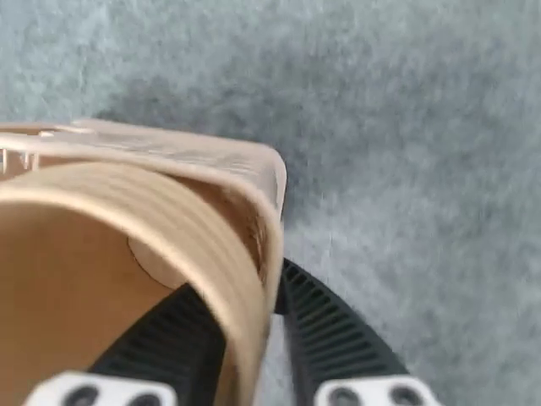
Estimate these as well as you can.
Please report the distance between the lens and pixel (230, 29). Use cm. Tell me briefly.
About 24.4cm from the camera.
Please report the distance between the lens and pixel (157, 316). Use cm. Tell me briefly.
About 9.6cm from the camera.
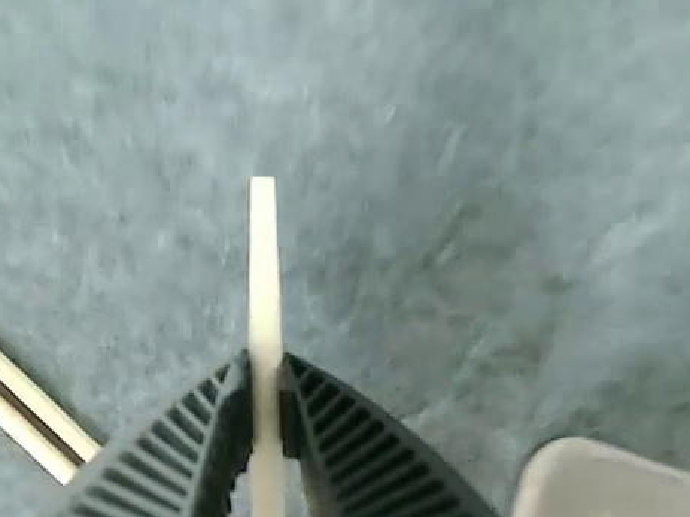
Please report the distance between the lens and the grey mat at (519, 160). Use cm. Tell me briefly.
About 23.5cm from the camera.
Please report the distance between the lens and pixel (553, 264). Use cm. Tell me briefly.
About 23.8cm from the camera.
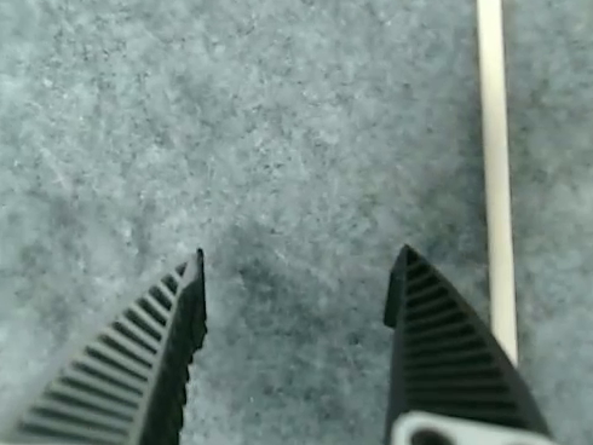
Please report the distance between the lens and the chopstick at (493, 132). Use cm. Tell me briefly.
About 14.3cm from the camera.
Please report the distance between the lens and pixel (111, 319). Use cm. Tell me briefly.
About 10.1cm from the camera.
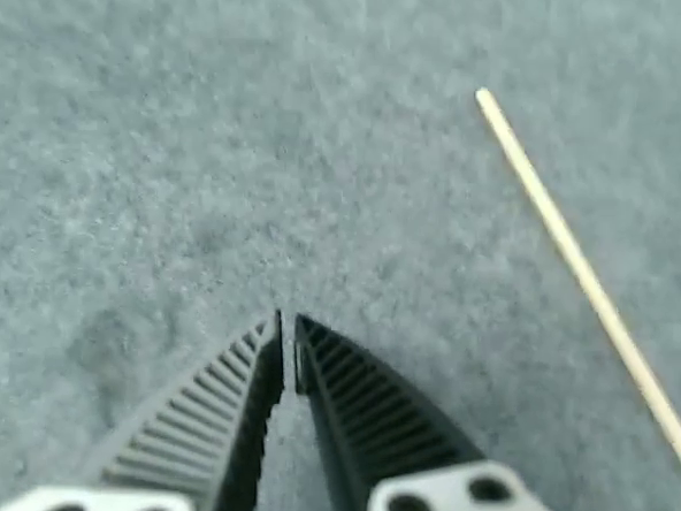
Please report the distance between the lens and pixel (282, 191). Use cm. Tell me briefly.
About 18.6cm from the camera.
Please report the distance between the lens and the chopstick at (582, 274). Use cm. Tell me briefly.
About 18.8cm from the camera.
